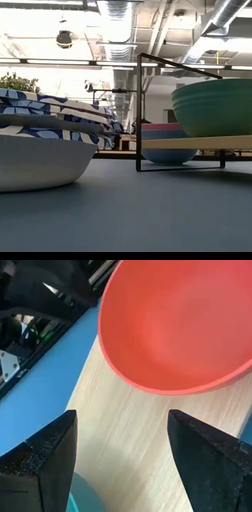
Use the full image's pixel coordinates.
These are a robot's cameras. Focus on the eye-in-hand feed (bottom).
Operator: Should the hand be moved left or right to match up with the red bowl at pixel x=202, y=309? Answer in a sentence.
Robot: To grasp the red bowl at pixel x=202, y=309, the jaws have to slide right.
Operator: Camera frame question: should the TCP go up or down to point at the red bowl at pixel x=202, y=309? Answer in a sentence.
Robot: To line up on the red bowl at pixel x=202, y=309, the camera view shows the gripper should go up.
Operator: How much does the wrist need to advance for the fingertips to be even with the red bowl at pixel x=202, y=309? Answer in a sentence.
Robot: Projected onto the approach axis, the distance from the fingertips to the red bowl at pixel x=202, y=309 comes to 14 cm.
